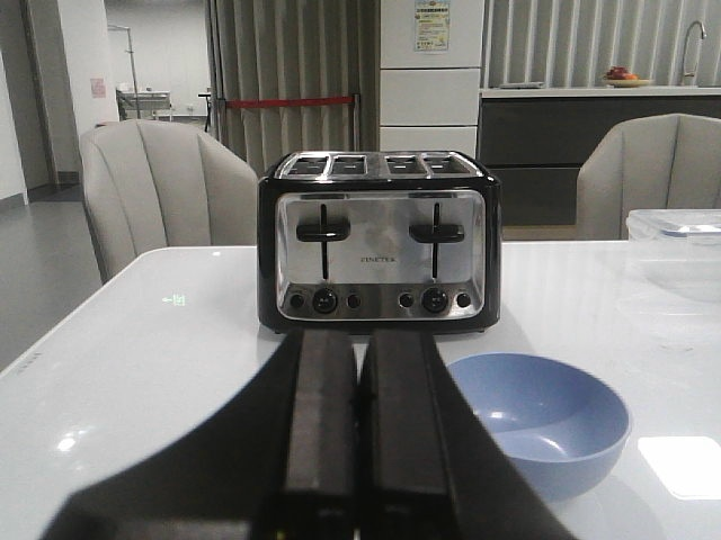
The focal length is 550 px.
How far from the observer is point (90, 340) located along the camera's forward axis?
0.598 m

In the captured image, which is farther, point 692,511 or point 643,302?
point 643,302

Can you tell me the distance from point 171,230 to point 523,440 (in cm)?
134.0

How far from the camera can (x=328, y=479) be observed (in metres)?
0.072

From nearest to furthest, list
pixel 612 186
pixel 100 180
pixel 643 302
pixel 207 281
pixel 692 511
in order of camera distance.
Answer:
pixel 692 511 < pixel 643 302 < pixel 207 281 < pixel 100 180 < pixel 612 186

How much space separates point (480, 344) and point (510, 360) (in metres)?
0.137

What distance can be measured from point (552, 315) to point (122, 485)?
642 mm

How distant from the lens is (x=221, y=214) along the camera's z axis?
1.624 meters

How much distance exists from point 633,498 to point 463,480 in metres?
0.367

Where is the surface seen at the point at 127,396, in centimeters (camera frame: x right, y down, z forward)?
(-20.7, 13.4, 49.2)

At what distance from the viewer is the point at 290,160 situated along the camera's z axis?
0.688 metres

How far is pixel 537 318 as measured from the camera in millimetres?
645

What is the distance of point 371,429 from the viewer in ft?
0.274

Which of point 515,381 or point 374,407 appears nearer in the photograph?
point 374,407

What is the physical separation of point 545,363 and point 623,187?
1.401 meters

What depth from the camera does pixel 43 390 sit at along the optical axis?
0.502m

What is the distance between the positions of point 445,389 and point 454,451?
17 mm

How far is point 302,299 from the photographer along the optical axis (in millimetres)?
573

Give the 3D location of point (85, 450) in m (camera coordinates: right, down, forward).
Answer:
(-0.209, 0.155, 0.421)

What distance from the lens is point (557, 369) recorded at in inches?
17.01

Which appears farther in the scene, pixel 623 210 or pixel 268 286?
pixel 623 210

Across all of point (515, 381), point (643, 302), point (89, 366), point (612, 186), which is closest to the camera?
point (515, 381)

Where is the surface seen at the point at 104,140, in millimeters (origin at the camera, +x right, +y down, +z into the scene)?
(-648, -265, 1403)
